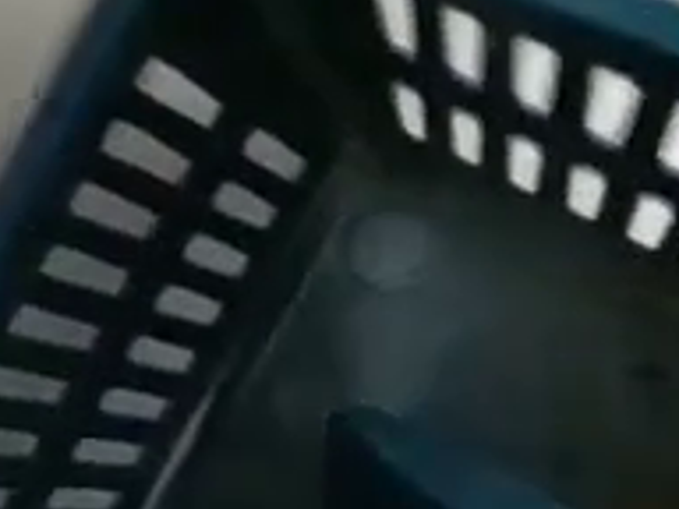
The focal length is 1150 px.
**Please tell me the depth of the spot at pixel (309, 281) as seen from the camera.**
16.3 cm, roughly.

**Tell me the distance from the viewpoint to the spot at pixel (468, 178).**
I'd estimate 15.9 cm.

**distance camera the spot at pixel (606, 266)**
It's about 16.4 cm away.

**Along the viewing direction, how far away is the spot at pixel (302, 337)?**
Maybe 16.4 cm.

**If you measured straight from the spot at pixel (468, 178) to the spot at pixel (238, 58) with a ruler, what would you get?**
That's roughly 4.6 cm.

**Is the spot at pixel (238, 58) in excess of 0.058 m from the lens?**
yep

